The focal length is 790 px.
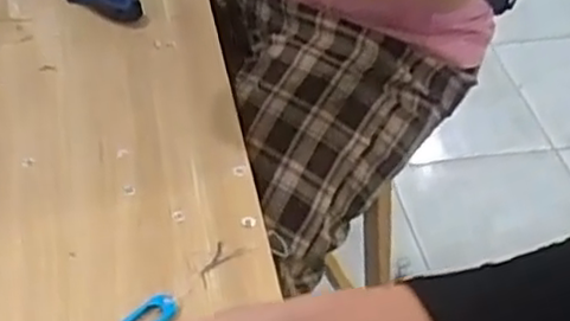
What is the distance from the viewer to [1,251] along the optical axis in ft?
2.052

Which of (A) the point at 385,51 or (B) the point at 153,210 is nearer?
(B) the point at 153,210

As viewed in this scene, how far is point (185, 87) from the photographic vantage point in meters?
0.809

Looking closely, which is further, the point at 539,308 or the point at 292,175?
the point at 292,175

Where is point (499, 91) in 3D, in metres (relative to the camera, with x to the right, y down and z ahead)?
(0.529, -0.168, 2.081)

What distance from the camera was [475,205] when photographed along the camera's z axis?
187.7cm

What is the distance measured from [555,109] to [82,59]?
155.2 centimetres

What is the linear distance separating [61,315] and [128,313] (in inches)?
2.04

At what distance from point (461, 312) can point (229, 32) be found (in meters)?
0.641

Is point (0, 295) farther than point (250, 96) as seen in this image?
No

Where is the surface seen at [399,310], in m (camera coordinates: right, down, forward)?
(0.062, 0.082, 0.436)

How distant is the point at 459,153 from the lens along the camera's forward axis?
1963mm

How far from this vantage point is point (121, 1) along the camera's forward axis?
0.860m

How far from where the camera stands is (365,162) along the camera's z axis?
0.787 m

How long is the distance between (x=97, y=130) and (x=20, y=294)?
0.200 metres

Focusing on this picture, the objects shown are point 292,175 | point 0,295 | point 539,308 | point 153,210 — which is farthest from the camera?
point 292,175

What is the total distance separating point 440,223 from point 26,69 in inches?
47.81

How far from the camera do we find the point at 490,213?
186.1 centimetres

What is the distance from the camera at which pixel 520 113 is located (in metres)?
2.058

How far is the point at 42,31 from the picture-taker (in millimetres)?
860

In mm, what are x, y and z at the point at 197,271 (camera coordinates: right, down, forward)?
(-70, 89, 625)

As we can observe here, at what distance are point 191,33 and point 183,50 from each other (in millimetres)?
32

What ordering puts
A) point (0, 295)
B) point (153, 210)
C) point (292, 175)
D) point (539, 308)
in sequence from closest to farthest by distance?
point (539, 308), point (0, 295), point (153, 210), point (292, 175)
